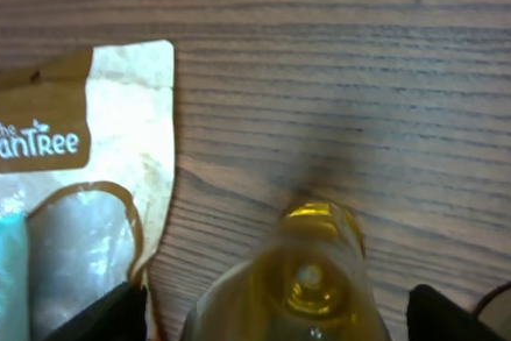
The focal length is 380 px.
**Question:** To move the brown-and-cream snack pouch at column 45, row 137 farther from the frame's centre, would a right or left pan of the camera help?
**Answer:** right

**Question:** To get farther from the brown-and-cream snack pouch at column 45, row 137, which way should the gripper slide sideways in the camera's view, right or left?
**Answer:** right

